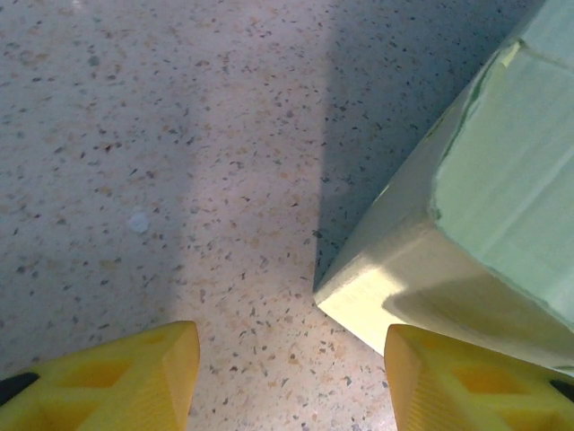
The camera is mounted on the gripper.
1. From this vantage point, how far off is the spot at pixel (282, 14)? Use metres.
Its depth is about 0.179 m.
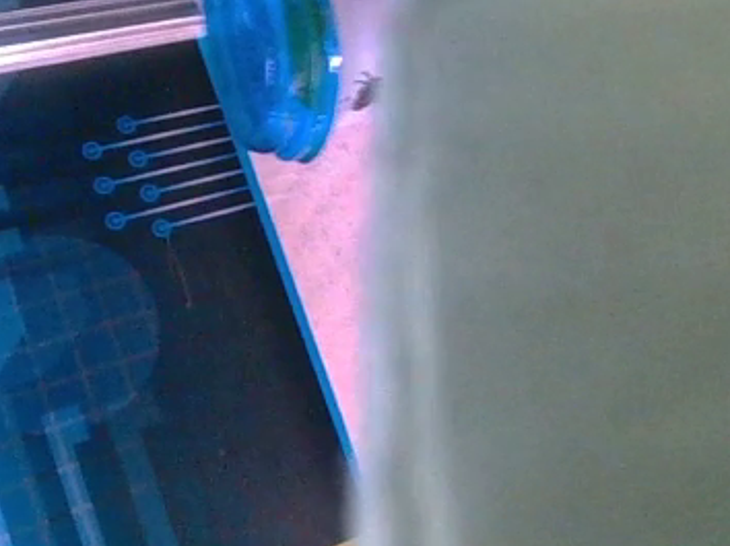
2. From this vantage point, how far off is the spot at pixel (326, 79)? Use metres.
Its depth is about 0.303 m.
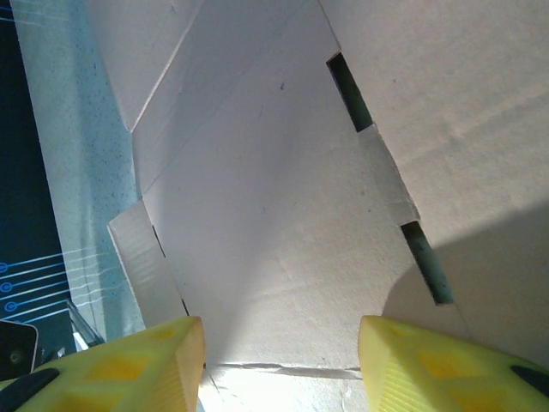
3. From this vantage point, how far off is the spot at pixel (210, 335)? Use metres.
Its depth is about 0.167 m.
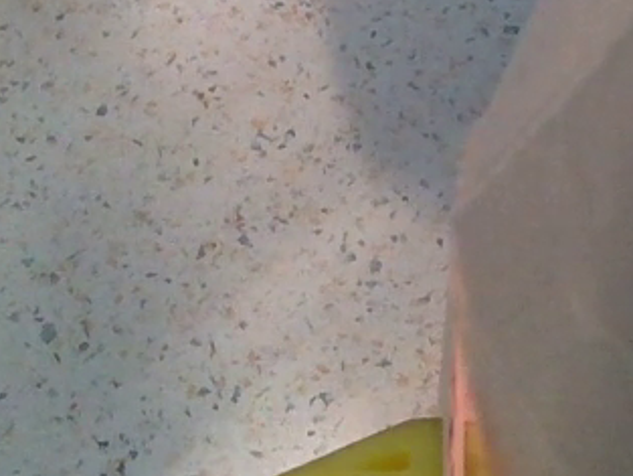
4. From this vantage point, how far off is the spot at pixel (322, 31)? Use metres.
Its depth is about 0.235 m.
